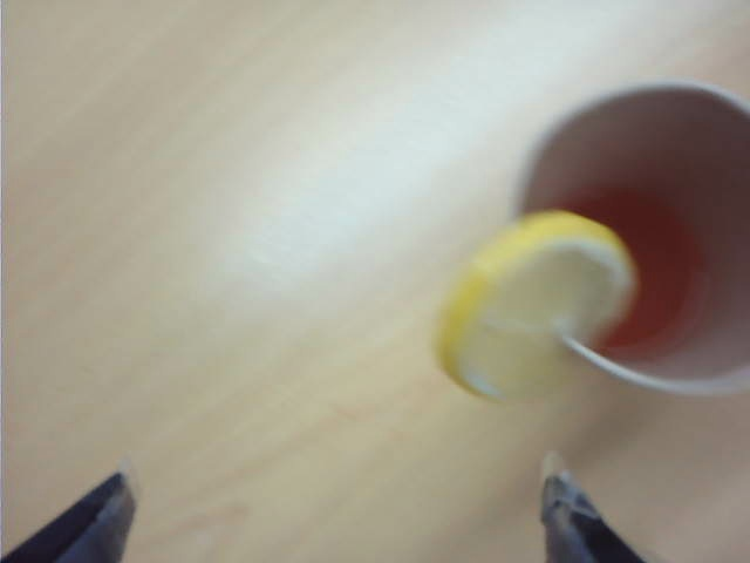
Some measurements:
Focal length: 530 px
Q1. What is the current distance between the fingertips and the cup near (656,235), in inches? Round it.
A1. approx. 6 inches

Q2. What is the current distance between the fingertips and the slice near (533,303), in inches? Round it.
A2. approx. 2 inches

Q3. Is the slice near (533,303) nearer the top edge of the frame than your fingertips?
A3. yes

